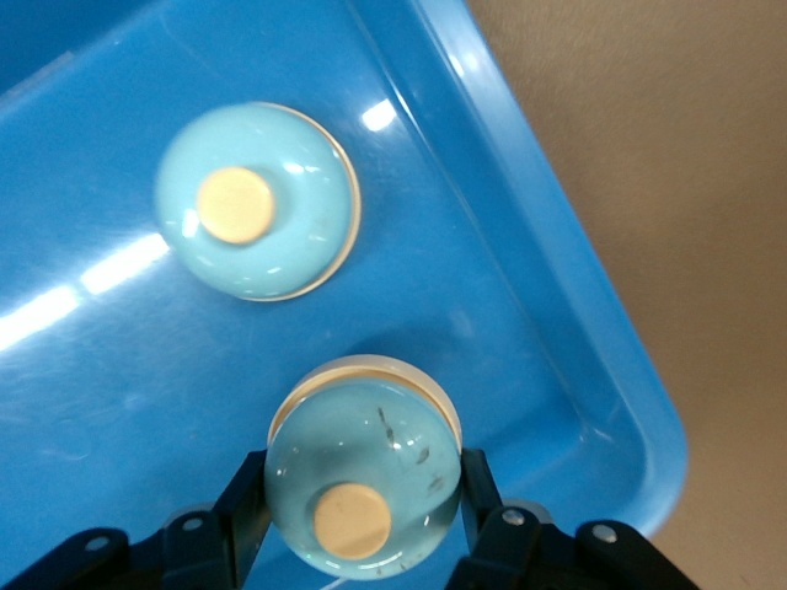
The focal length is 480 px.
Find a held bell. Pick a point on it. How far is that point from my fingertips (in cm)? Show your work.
Where the fingertips would meet: at (364, 470), depth ≈ 16.4 cm
Held bell: at (365, 481), depth ≈ 12.4 cm
Ahead = object depth - fingertip depth = 12.4 - 16.4 = -4.0 cm
Right of the fingertips ≈ 0.3 cm
Down from the fingertips ≈ -1.2 cm
Distance = sqrt(ahead^2 + right^2 + down^2) = sqrt((-4.0)^2 + 0.3^2 + (-1.2)^2) = 4.2 cm
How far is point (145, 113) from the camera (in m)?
0.160
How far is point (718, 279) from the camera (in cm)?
18.1
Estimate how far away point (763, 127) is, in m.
0.171
